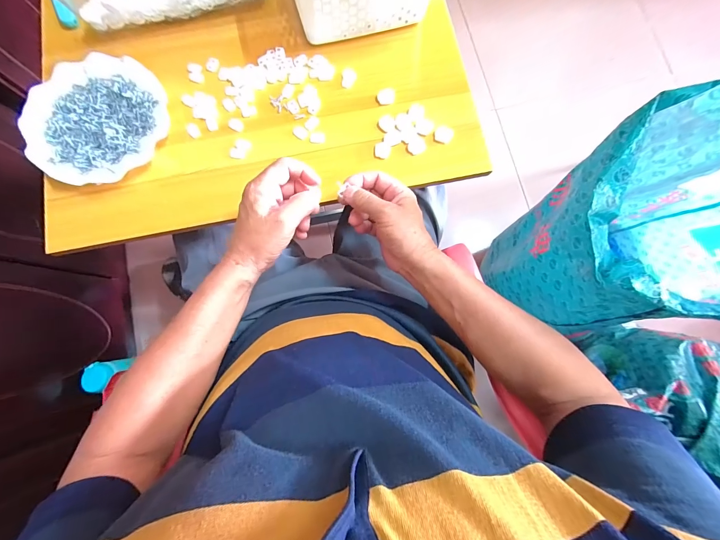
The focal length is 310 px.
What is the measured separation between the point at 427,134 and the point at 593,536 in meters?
0.419

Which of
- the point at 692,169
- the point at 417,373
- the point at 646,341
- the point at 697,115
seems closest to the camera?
the point at 417,373

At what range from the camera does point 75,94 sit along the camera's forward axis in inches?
16.67

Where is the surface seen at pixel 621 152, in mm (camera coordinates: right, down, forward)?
(263, -118, 313)

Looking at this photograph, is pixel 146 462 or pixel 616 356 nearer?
pixel 146 462

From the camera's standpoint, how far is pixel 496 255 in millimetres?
591

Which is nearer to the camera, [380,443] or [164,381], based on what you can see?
[380,443]

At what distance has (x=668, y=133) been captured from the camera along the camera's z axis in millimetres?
346

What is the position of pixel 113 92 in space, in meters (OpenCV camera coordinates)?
(-0.334, -0.241, 0.421)

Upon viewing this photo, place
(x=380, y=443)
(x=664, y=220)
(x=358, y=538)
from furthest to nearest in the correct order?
(x=664, y=220) → (x=380, y=443) → (x=358, y=538)

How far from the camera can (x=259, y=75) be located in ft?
1.458

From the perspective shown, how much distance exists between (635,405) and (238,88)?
0.830 meters

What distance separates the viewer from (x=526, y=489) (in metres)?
0.191

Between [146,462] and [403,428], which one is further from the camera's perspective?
[146,462]

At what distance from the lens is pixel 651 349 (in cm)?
61.9

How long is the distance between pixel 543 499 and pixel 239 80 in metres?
0.558

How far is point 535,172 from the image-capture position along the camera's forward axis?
0.905 m

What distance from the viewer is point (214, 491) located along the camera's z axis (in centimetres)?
18.8

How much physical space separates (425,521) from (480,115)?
1100 millimetres

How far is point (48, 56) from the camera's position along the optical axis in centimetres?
45.2

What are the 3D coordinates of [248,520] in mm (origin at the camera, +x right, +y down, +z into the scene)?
(-61, 138, 171)

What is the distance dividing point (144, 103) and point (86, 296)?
59.1cm
